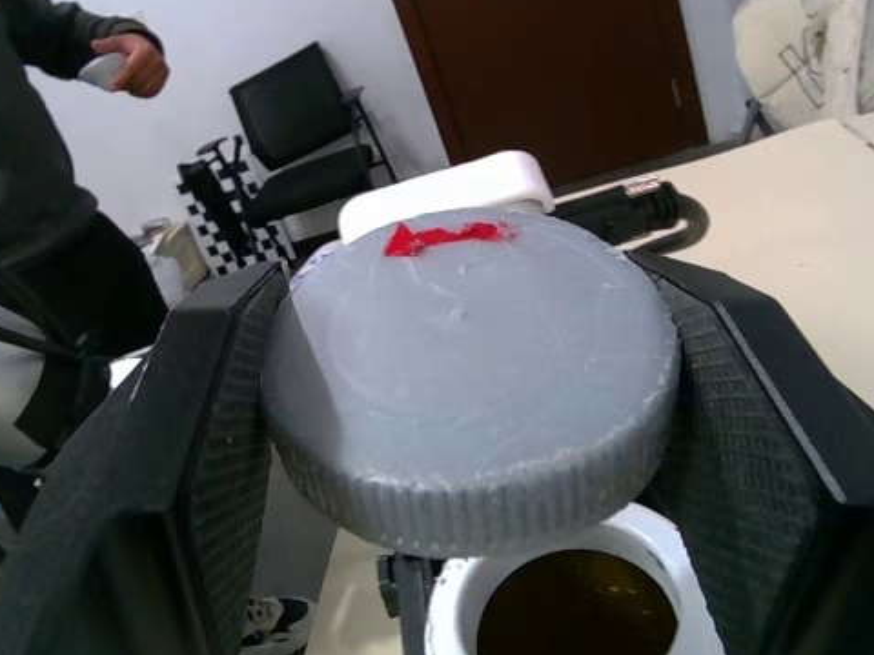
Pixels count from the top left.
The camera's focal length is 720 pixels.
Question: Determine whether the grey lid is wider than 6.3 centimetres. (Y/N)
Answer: N

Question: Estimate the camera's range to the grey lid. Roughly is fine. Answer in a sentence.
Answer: The grey lid appears at a camera distance of 7 centimetres.

